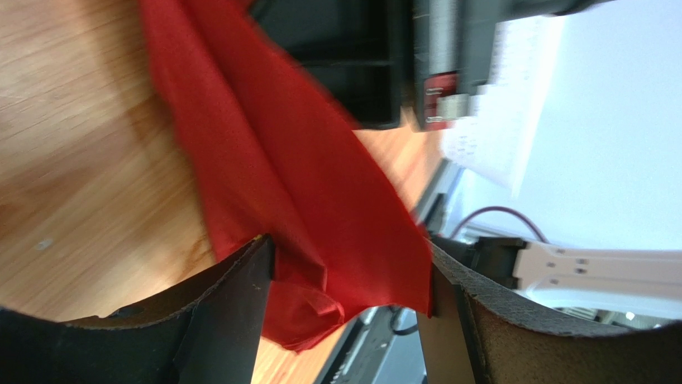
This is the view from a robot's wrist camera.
Straight-line distance, the surface at column 669, row 40 to the surface at column 66, row 161: 67.1 cm.
In camera coordinates, the surface at column 367, row 360 has a depth of 42.2 cm.
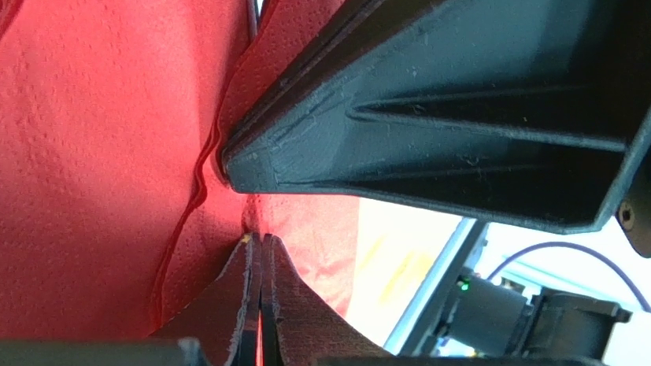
Straight-line distance, the surface at column 20, row 233 to the surface at column 159, row 42: 4.3 cm.
In camera coordinates, the surface at column 237, row 280 has a depth of 10.2 cm.
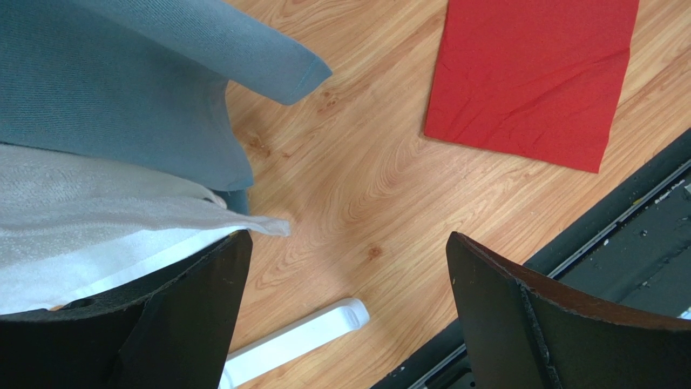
Straight-line distance, the surface at column 440, row 37 to the surface at column 210, row 249: 34.9 cm.
In camera coordinates, the surface at column 269, row 347 has a depth of 36.6 cm.
